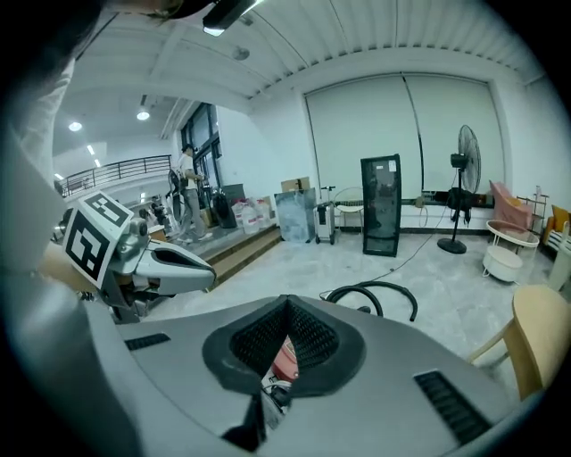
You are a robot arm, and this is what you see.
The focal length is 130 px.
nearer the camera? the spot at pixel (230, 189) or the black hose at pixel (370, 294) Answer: black hose at pixel (370, 294)
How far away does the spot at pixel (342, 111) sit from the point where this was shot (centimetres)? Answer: 180.0
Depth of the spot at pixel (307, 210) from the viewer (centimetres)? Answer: 202.6
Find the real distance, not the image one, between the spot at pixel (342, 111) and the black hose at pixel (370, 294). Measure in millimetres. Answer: 2739
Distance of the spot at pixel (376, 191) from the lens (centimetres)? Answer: 122.7
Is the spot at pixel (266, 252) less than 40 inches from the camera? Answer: Nope
